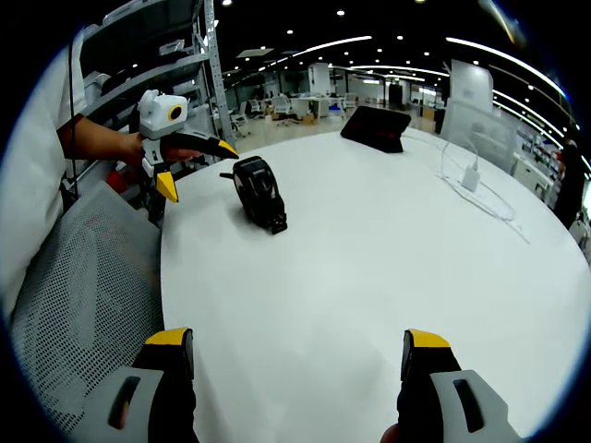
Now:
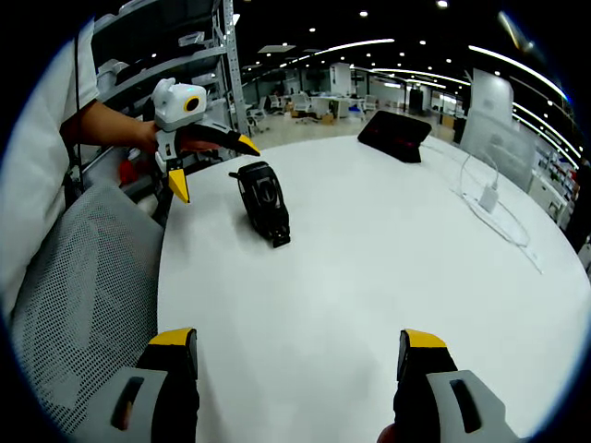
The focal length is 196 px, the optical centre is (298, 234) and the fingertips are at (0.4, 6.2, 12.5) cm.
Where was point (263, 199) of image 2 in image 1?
[260, 189]
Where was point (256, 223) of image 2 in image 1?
[253, 214]
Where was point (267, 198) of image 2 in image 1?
[264, 188]
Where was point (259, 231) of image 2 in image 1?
[257, 221]
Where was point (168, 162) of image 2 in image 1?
[155, 167]
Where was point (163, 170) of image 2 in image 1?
[151, 175]
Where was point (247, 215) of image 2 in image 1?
[243, 208]
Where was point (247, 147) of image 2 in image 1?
[228, 152]
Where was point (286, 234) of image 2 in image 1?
[283, 221]
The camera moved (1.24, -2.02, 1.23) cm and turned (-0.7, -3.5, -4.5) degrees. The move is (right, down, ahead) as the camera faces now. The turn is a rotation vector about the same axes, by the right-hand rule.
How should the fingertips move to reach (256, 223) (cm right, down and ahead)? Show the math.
Same point in image 1: (253, 214)
Lens distortion: small
Corrected for the turn = (253, 214) rotated by (0.7, 3.5, 4.5) degrees = (267, 209)
Disparity in y = 209 − 223 = -14 px
Pixels from centre = 209 − 234 = -25 px
Depth = (focal length × move down − pixels from centre × move ahead) / disparity = (196 × (-2.02) − (-25) × 1.23) / (-14) = (-395.92 − (-30.75)) / (-14) = -365.17 / (-14) = 26.1 cm
Right of the camera = (x − centre x) × depth / focal length = (256 − 298) × 26.1 / 196 = -5.6 cm
Down from the camera = (y − centre y) × depth / focal length = (223 − 234) × 26.1 / 196 = -1.5 cm
From the fingertips = (right, down, depth) − fingertips = (-5.6, -1.5, 26.1) − (0.4, 6.2, 12.5) = (-6.0, -7.7, 13.6) cm
Is that point where the fingertips would close? no
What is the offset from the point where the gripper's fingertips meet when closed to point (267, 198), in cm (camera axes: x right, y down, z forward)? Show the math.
Same point in image 1: (264, 188)
Lens distortion: too large to triangulate
Estimated depth ≈ 22.5 cm
Right of the camera ≈ -3.7 cm
Down from the camera ≈ -4.2 cm
From the fingertips = (right, down, depth) − fingertips = (-3.7, -4.2, 22.5) − (0.4, 6.2, 12.5) = (-4.1, -10.4, 10.0) cm
Is that point where the fingertips would close? no
